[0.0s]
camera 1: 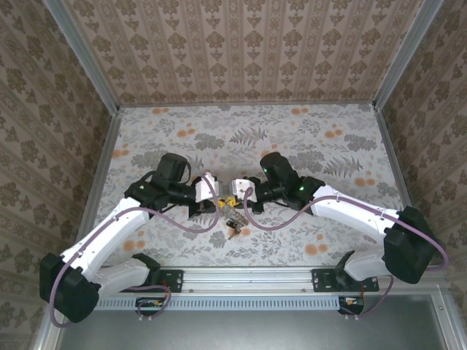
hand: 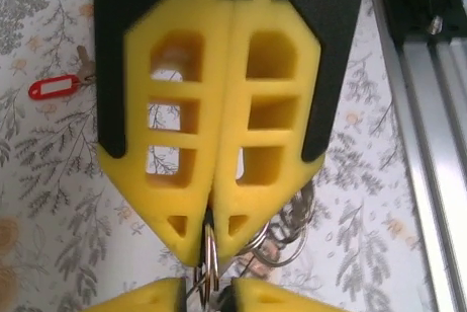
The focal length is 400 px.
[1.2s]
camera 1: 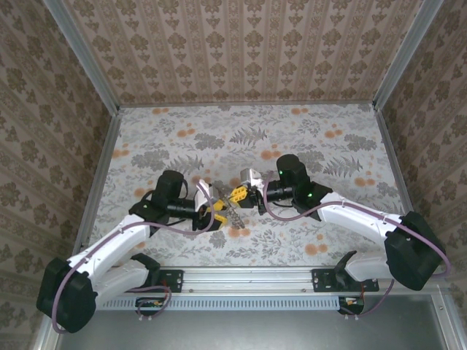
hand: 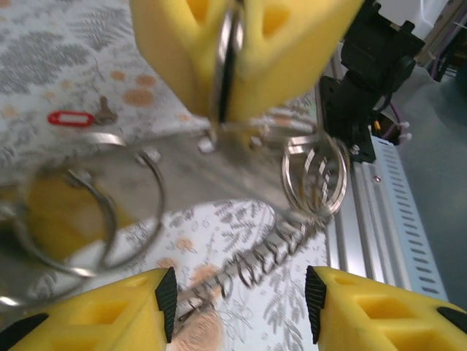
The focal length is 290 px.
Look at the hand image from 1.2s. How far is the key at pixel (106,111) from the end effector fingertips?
Approximately 12.6in

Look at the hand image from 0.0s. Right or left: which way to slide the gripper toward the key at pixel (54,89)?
Left

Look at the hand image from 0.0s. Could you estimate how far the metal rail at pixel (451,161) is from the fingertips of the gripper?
Approximately 11.6in

